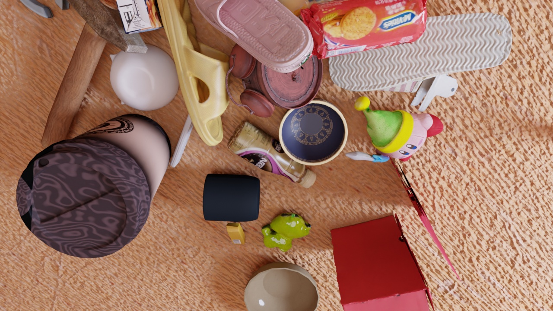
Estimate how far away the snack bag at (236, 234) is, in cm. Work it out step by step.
Edge pixels: (231, 222), (241, 244)
Physical span ~ 4.6 cm
Apparent span = sqrt((241 - 231)**2 + (244 - 222)**2) = 24 px
Focal length ~ 400 px
Distance from the camera = focal length * physical span / apparent span = 400 * 4.6 / 24 = 76.7 cm
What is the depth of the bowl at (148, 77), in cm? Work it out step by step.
Edge pixels: (109, 77), (177, 77)
Physical span ~ 11.3 cm
Apparent span = 177 - 109 = 68 px
Distance from the camera = focal length * physical span / apparent span = 400 * 11.3 / 68 = 66.5 cm
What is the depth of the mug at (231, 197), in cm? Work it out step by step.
Edge pixels: (202, 197), (259, 197)
Physical span ~ 10.5 cm
Apparent span = 259 - 202 = 57 px
Distance from the camera = focal length * physical span / apparent span = 400 * 10.5 / 57 = 73.7 cm
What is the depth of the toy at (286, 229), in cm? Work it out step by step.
Edge pixels: (265, 246), (301, 217)
Physical span ~ 9.0 cm
Apparent span = sqrt((301 - 265)**2 + (246 - 217)**2) = 46 px
Distance from the camera = focal length * physical span / apparent span = 400 * 9.0 / 46 = 78.3 cm
